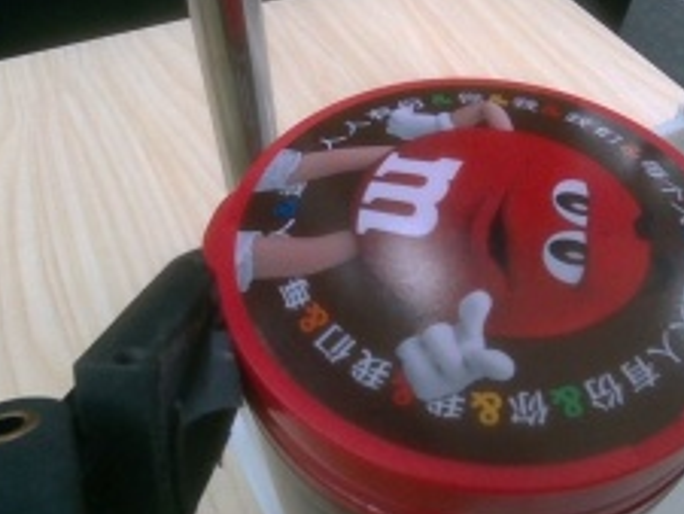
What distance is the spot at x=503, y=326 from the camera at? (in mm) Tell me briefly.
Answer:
The camera is 73 millimeters from the spot at x=503, y=326.
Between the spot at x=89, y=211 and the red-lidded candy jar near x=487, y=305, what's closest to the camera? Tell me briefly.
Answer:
The red-lidded candy jar near x=487, y=305, it seems.
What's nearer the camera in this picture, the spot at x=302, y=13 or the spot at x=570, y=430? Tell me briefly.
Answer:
The spot at x=570, y=430 sits closer.
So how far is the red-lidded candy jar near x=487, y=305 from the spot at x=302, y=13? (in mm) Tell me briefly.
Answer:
Around 360 millimeters.
